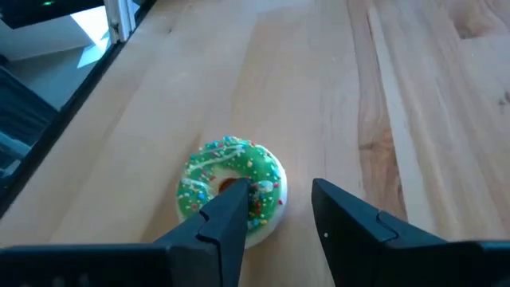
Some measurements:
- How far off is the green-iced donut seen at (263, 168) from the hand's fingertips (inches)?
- That's about 0.5 in.
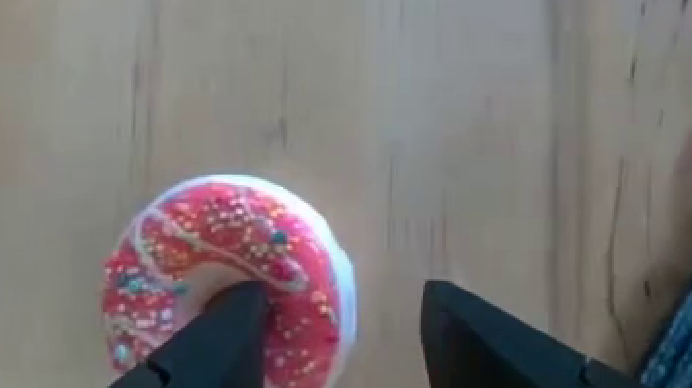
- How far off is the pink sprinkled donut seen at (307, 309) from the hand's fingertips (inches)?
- That's about 0.3 in.
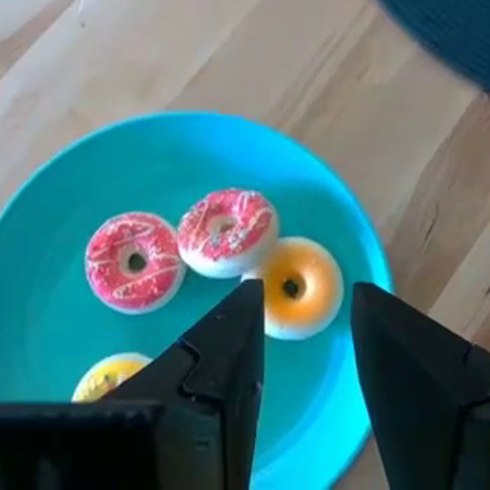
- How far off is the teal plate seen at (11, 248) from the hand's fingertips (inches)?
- That's about 8.0 in.
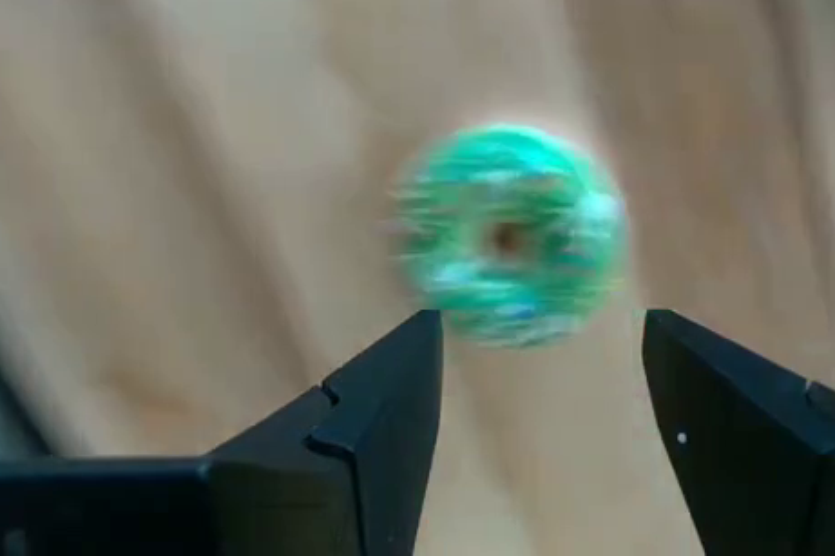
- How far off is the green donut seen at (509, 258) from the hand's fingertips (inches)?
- That's about 1.0 in.
